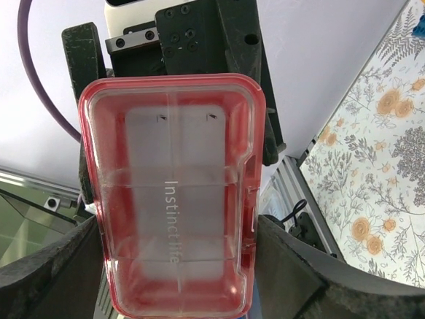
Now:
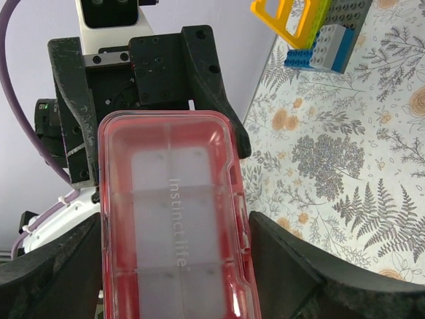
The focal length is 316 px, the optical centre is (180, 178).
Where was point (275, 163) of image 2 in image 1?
[369, 153]
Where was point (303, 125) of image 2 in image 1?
[418, 114]
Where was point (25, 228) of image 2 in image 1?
hidden
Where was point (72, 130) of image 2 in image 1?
moved
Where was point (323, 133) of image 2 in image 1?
out of view
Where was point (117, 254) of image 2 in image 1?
moved
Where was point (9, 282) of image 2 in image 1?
on the gripper
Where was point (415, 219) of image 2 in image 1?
out of view
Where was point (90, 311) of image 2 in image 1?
on the gripper
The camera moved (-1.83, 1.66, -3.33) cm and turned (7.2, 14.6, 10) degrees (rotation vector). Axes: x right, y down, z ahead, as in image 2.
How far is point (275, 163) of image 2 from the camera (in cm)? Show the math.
Same point in image 1: (369, 153)
Lens distortion: small
Without the rotation = (369, 153) rotated by (-7.2, -14.6, -10) degrees = (269, 171)
Shift in y = 171 - 163 = 8 px, too small to triangulate
Depth ~ 64.4 cm
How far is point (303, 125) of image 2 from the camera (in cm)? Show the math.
Same point in image 1: (418, 114)
Lens distortion: small
Without the rotation = (418, 114) rotated by (-7.2, -14.6, -10) degrees = (298, 132)
Shift in y = 132 - 125 = 7 px, too small to triangulate
Depth ~ 58.2 cm
